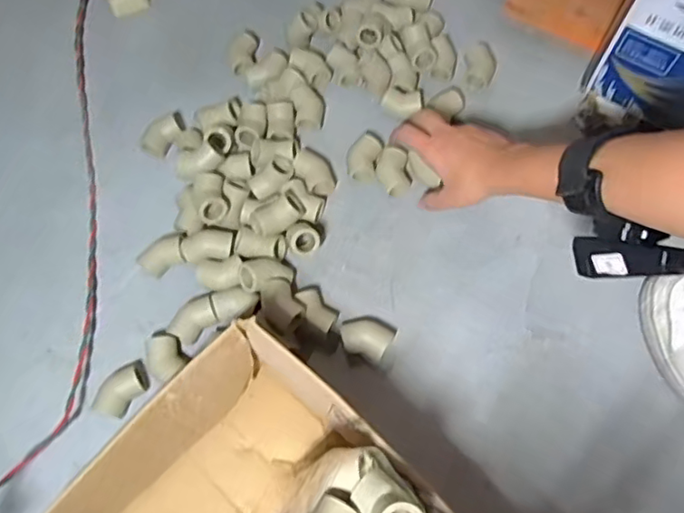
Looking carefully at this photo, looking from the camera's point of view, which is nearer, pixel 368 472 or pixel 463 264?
pixel 368 472

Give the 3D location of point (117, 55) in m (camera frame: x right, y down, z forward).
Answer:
(-0.257, -0.230, 0.661)

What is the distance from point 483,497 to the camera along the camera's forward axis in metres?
0.493

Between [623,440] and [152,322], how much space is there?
0.440 m

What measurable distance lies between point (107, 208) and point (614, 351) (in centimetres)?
51.4

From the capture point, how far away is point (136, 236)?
59.2cm

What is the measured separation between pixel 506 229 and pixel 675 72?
199mm

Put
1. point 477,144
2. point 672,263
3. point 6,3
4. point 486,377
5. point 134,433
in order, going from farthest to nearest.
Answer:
point 6,3, point 486,377, point 477,144, point 134,433, point 672,263

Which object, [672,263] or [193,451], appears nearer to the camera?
[672,263]

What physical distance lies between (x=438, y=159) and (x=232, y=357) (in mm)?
241

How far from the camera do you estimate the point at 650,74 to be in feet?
1.718

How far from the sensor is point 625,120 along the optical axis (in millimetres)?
580

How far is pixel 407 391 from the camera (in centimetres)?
52.8

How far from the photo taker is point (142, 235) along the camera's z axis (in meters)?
0.595

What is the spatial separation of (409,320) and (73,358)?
31.8 centimetres

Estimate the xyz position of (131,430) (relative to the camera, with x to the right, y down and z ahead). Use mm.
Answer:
(-148, 122, 408)

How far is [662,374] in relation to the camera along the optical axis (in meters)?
0.517

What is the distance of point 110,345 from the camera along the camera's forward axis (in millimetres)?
545

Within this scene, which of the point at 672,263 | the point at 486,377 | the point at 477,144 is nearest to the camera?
the point at 672,263

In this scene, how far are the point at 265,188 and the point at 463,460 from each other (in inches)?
12.30

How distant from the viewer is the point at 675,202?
31.2 cm

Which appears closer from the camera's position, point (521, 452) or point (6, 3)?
point (521, 452)

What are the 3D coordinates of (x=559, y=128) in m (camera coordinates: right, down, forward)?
(0.237, -0.139, 0.628)
